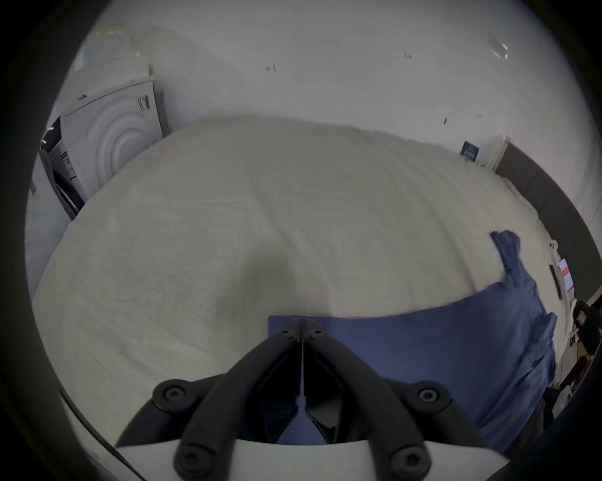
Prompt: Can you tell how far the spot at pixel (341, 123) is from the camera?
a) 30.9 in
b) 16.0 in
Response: a

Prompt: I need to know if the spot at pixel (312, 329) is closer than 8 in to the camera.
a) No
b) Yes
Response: b

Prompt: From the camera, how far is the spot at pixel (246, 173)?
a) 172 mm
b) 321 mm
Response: b

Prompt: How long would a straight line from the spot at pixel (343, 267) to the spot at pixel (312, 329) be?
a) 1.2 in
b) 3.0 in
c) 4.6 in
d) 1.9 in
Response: c

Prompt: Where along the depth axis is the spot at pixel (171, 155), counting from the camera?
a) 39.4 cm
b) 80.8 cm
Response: a

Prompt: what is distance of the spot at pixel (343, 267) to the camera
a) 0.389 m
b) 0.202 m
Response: b

